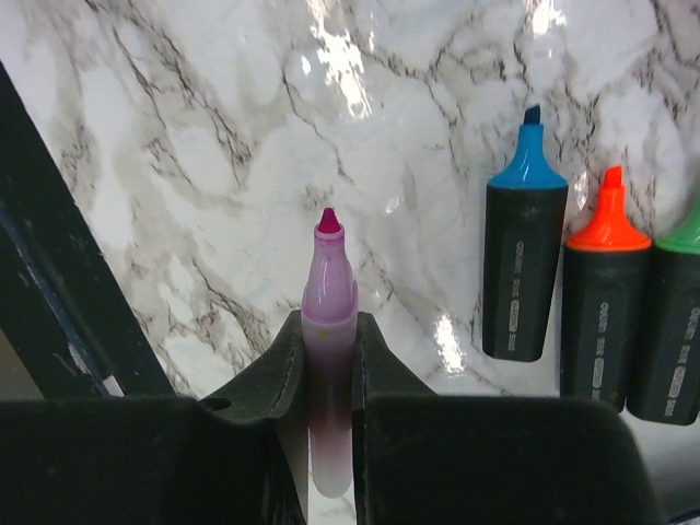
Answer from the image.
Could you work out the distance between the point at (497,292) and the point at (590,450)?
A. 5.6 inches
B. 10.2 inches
A

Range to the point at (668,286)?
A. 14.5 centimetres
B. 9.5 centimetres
A

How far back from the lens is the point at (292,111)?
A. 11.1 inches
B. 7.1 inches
B

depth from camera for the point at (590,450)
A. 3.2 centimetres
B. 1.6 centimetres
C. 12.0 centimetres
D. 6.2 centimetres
A

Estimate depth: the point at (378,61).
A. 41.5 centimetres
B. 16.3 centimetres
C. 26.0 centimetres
B

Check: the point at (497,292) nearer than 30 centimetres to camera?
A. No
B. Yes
B

